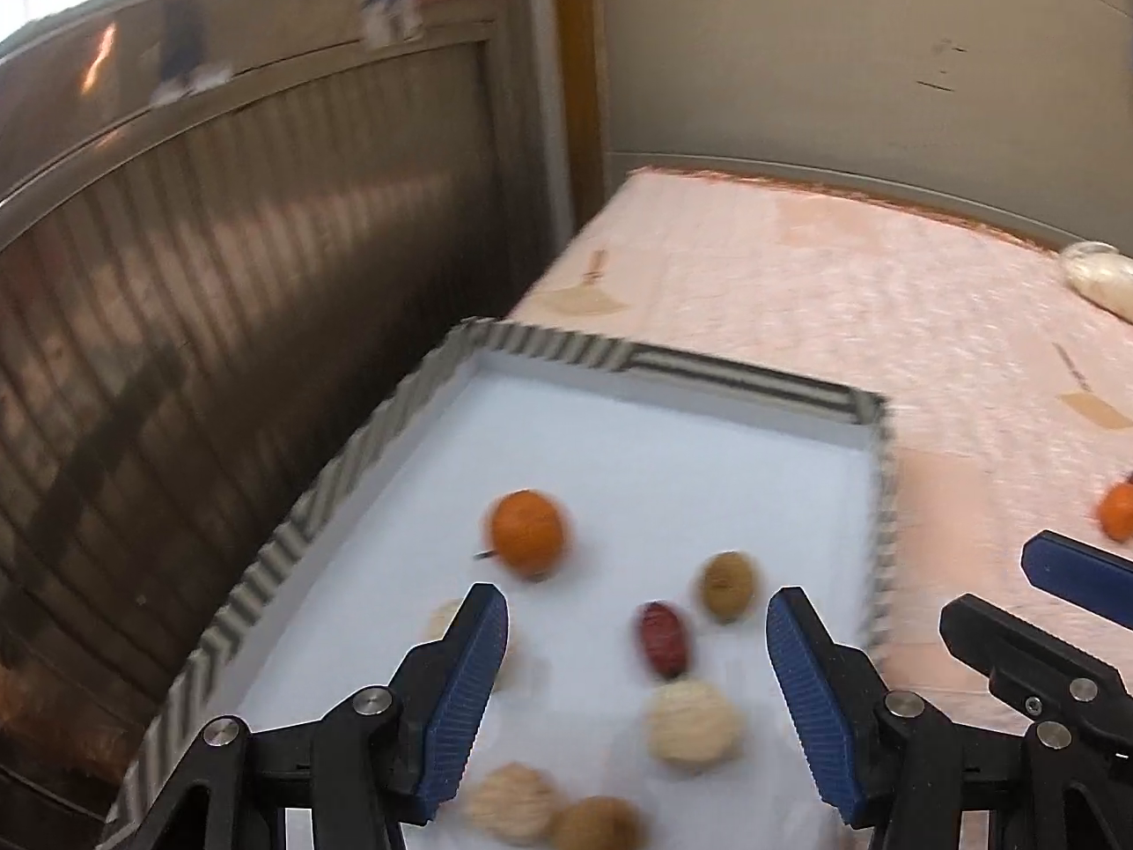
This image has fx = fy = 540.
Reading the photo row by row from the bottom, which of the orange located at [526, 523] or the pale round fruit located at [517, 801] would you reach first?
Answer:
The pale round fruit.
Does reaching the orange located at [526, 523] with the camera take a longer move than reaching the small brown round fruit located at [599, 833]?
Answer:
Yes.
